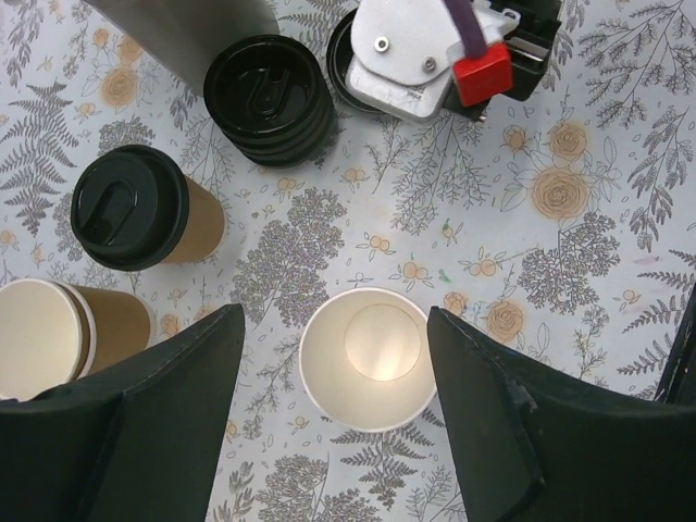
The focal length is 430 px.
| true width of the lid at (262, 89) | 87 millimeters. |
